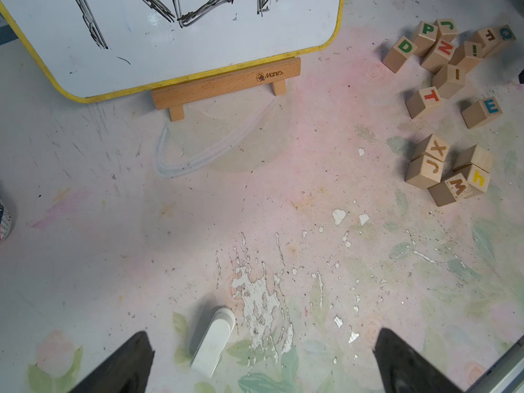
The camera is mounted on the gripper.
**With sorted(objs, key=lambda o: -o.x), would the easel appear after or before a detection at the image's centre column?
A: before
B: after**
B: after

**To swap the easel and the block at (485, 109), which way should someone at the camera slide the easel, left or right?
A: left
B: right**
B: right

